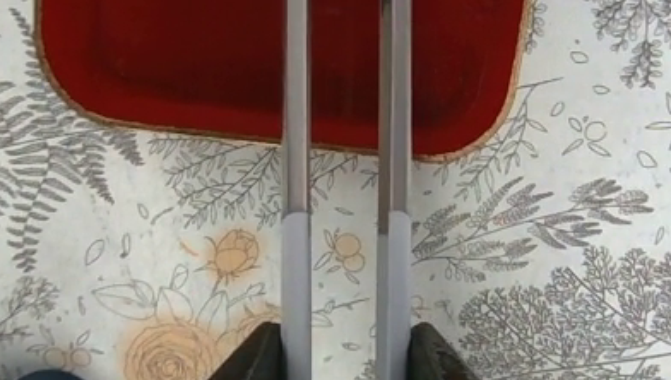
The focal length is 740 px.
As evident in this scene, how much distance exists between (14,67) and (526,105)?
193 mm

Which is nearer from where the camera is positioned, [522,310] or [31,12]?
[31,12]

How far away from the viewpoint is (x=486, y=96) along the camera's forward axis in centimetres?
27.4

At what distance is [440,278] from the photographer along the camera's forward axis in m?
0.30

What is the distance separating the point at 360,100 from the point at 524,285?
0.330 feet

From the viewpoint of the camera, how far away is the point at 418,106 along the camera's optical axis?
0.28 meters

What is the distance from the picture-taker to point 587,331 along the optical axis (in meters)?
0.30

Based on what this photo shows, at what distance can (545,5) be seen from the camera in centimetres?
28.0

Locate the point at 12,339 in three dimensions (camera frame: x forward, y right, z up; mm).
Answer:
(300, -132, -61)

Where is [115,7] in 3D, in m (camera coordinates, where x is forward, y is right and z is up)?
(0.276, -0.080, 0.066)

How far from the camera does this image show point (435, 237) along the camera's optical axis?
0.969 feet

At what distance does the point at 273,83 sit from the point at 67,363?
0.470 ft

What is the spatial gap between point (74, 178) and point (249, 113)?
0.241 ft

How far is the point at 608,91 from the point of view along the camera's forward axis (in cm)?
28.6

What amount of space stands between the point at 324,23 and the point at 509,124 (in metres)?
0.08

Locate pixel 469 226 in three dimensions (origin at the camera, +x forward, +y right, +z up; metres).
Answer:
(0.295, 0.054, -0.015)

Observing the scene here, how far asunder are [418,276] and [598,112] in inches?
3.73

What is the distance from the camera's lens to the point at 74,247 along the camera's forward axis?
29.3 cm

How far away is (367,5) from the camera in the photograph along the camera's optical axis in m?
0.28
